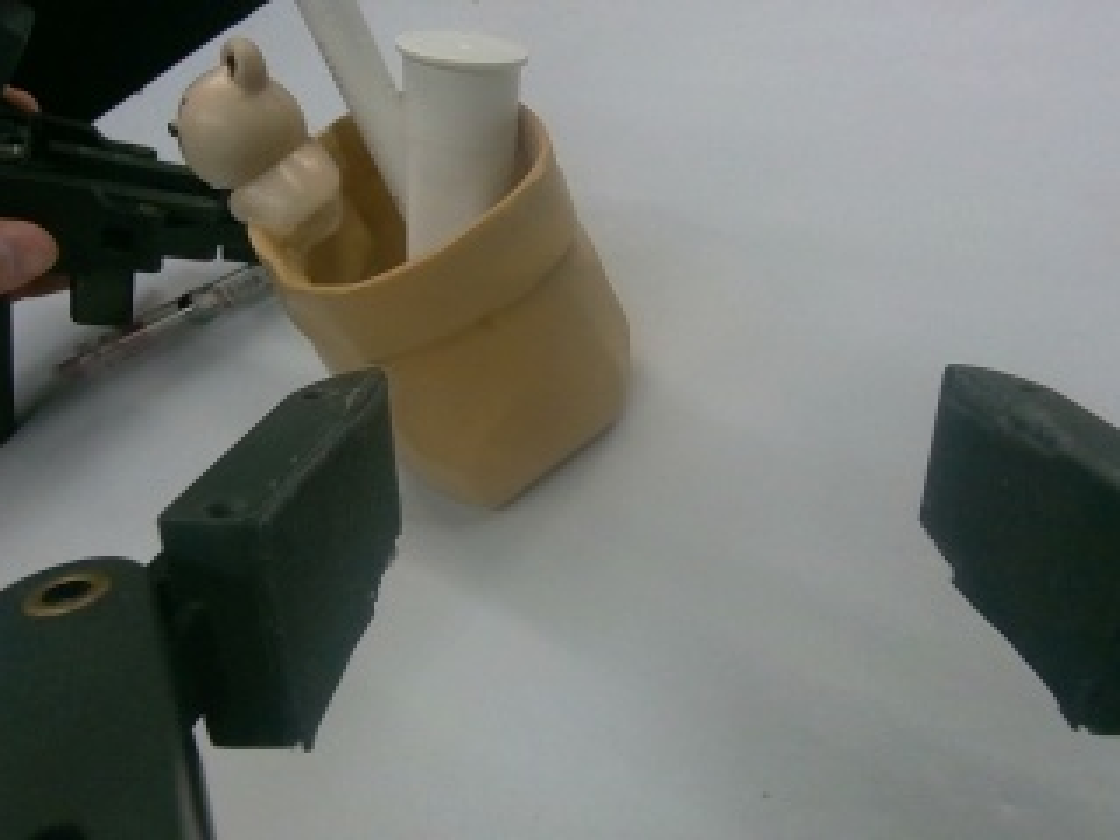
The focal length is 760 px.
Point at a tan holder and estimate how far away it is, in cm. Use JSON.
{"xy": [488, 323], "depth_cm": 15.5}
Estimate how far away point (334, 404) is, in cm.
8.9
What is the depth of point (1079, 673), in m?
0.076
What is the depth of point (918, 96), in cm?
26.6
